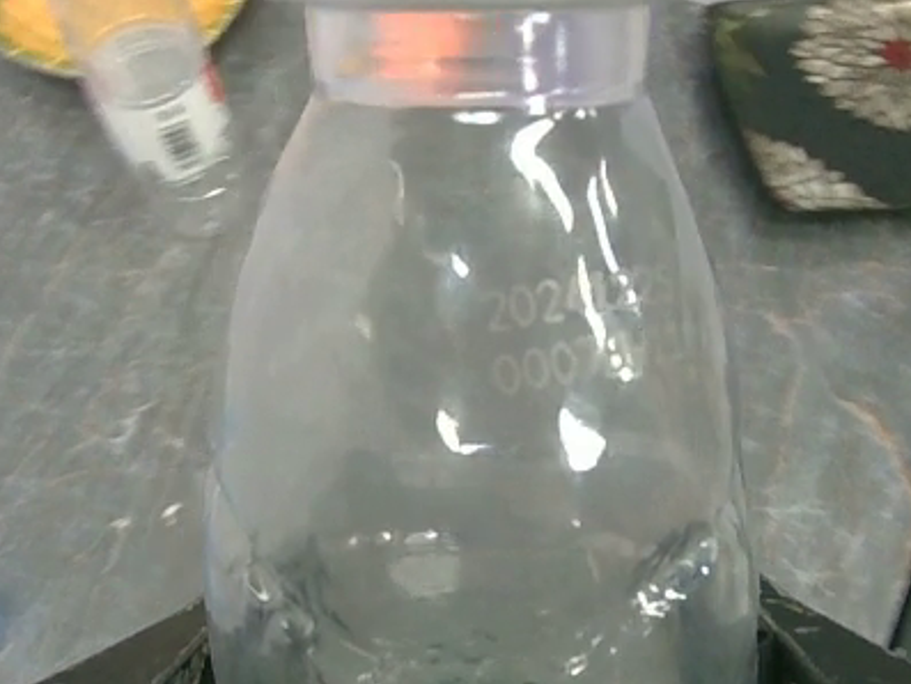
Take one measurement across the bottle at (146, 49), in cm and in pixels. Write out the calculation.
True size ≈ 6.0 cm
Edges: (83, 75), (198, 29)
Size in the image = sqrt((198 - 83)^2 + (75 - 29)^2) = 124 px
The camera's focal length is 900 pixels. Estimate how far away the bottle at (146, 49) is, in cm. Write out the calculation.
Depth = focal length * true size / size in the image = 900 * 6.0 / 124 = 43.5 cm
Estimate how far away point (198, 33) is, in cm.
45.7
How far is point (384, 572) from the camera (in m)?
0.08
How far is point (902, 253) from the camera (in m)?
0.55
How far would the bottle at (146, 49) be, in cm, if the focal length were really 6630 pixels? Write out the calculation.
Depth = focal length * true size / size in the image = 6630 * 6.0 / 124 = 320.8 cm
